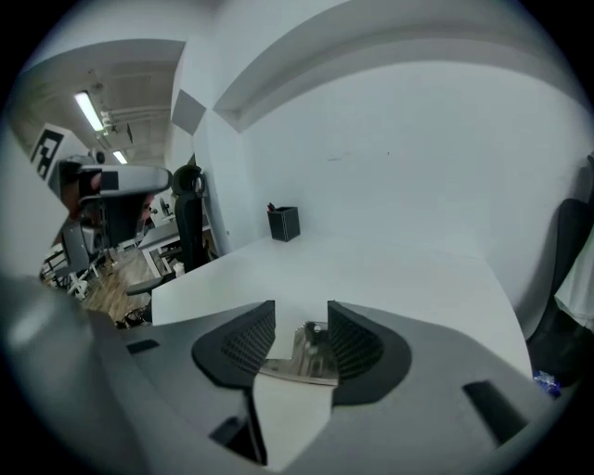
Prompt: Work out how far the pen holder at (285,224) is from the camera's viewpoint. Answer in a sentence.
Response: The depth is 0.508 meters.

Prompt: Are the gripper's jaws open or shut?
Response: Open, with a gap between them.

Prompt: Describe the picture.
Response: A wide-angle view past two black gripper fingers shows a white table against a white wall, with a small black holder on it and an office-like room to the left.

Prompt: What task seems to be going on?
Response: A gripper seems to be positioned over a white table, though the exact task isn't clear.

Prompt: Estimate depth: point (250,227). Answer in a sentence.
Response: It's roughly 0.873 meters from the lens.

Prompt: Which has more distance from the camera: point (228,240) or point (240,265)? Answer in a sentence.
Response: It's point (228,240).

